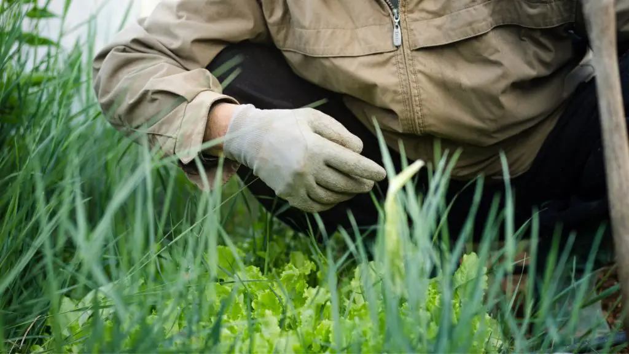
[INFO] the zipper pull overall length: 4.7 cm
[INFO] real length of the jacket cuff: 11.7 cm
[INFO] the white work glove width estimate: 11.1 cm
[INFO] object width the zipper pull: 1.0 cm
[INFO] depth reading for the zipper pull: 119.6 cm
